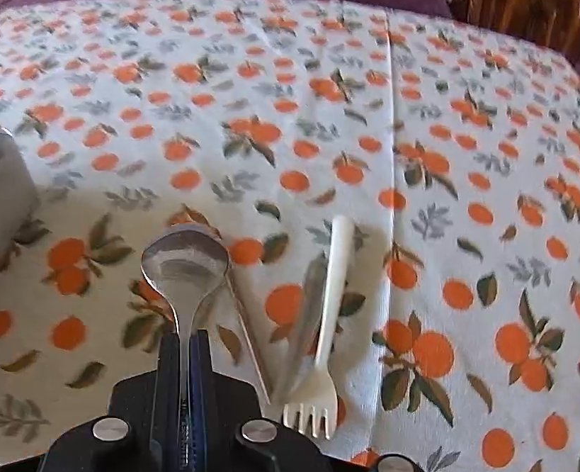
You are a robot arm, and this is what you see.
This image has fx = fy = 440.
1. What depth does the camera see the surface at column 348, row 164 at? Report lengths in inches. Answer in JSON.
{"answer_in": 12.6}
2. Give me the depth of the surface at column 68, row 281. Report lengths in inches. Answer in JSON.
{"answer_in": 9.3}
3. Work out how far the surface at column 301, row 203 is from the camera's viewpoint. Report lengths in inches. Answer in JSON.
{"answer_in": 11.4}
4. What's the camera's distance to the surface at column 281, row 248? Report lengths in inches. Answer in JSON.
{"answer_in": 10.4}
